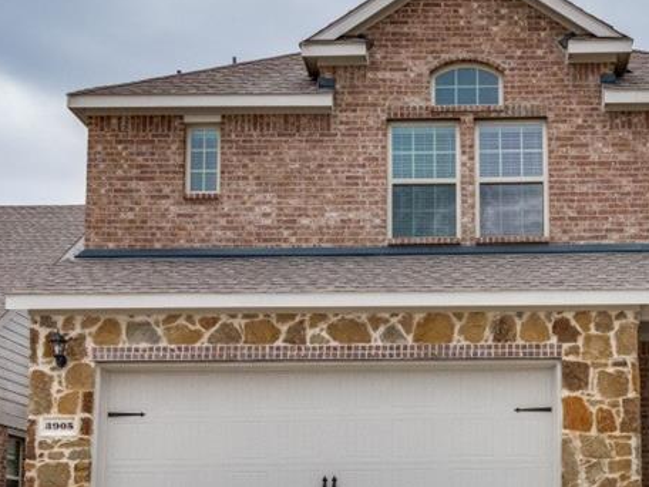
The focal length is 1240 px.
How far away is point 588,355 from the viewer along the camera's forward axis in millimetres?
13331

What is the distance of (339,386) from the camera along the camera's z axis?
542 inches

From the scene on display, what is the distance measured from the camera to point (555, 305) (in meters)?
13.3

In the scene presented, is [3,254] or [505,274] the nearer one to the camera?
[505,274]

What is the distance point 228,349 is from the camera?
13756mm

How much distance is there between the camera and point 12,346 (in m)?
21.6

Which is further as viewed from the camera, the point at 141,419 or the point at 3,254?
the point at 3,254

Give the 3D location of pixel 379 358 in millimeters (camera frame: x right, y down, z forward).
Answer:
(599, 1254, 13554)

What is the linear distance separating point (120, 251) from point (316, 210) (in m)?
2.47

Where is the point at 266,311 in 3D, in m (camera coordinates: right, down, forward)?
(-0.63, 0.75, 13.75)

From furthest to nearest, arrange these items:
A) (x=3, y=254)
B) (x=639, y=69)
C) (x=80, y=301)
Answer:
(x=3, y=254) → (x=639, y=69) → (x=80, y=301)

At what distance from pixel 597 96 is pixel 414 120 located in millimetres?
2315

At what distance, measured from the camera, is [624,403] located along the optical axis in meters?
13.2

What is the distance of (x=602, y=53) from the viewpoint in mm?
15398

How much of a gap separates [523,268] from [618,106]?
105 inches

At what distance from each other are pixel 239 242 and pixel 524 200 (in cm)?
357

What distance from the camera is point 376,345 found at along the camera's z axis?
13584 mm

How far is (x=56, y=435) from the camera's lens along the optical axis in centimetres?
1383

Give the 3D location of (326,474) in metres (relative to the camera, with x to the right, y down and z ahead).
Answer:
(0.02, 2.54, 13.54)

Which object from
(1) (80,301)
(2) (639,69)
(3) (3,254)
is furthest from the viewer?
(3) (3,254)

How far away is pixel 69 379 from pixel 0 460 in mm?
8152

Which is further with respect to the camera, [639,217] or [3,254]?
[3,254]

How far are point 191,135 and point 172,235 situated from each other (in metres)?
1.33
